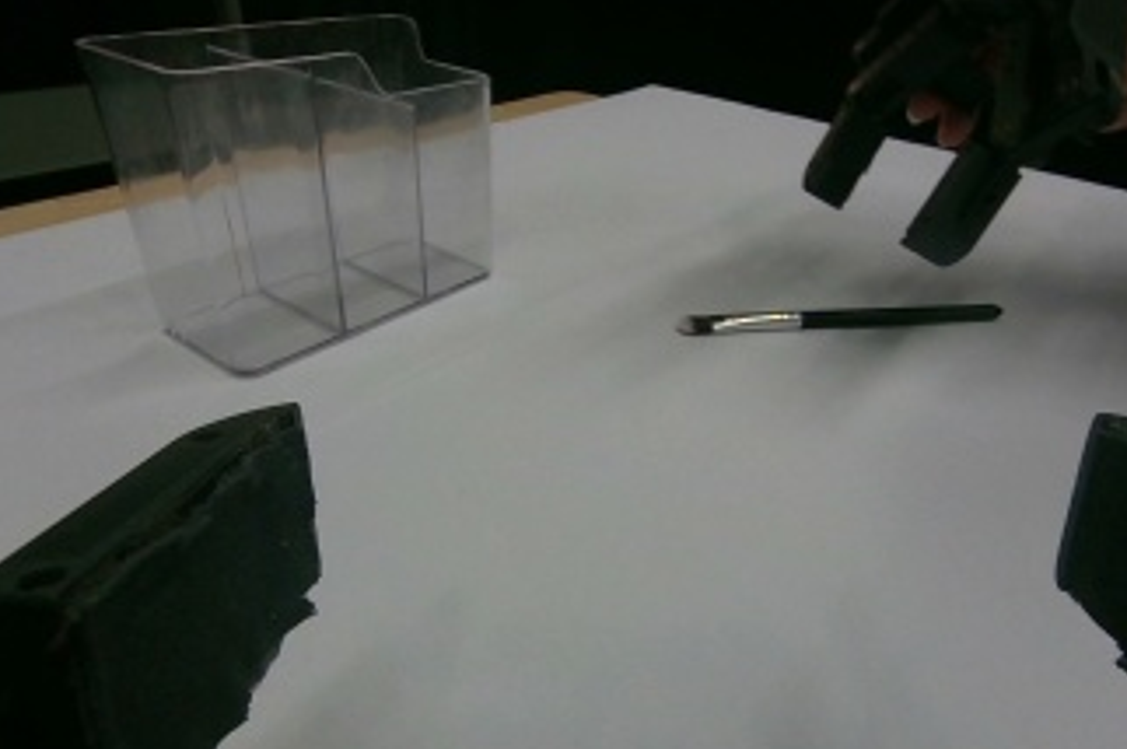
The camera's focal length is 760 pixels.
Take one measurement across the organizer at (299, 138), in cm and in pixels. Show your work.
Physical size: about 13.2 cm
Opposite edges: (126, 208), (489, 180)
Size in the image = sqrt((489 - 126)^2 + (208 - 180)^2) = 364 px
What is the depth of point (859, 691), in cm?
17.9
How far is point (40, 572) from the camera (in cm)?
6.0
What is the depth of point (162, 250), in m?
0.260
